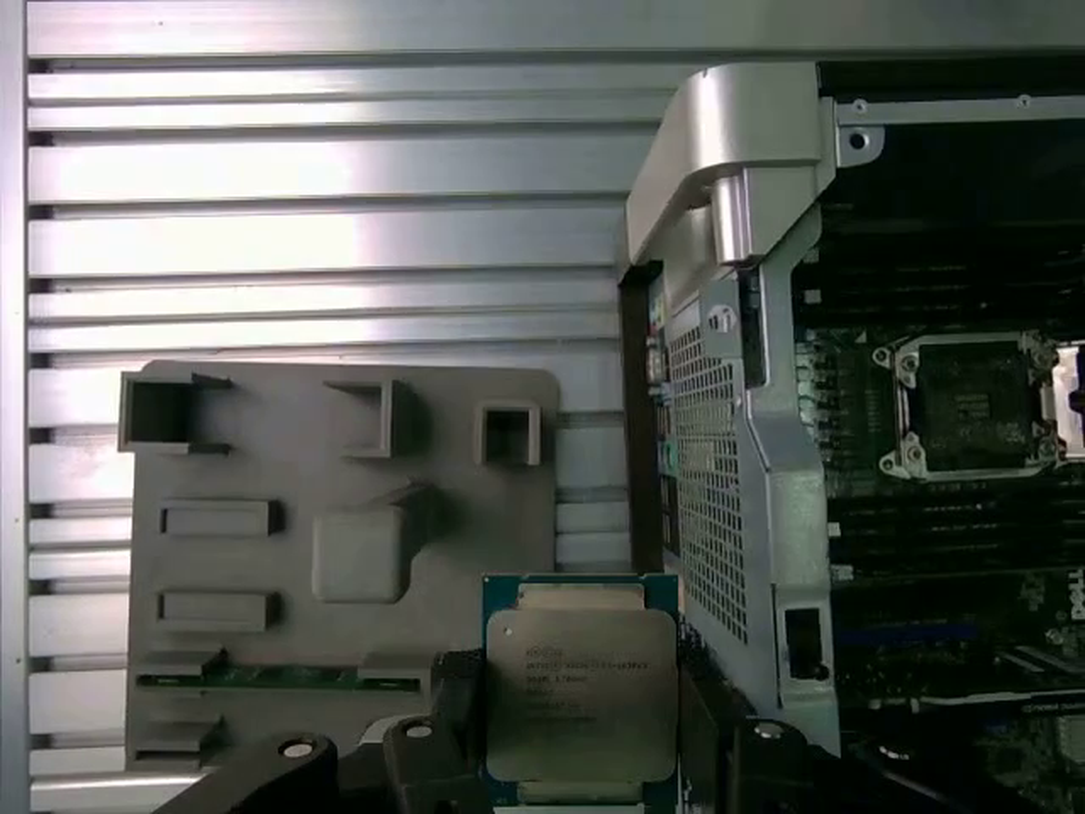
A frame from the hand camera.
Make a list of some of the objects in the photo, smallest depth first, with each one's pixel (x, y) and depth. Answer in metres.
computer motherboard: [940, 319]; 0.345 m
gray plastic tray: [307, 538]; 0.348 m

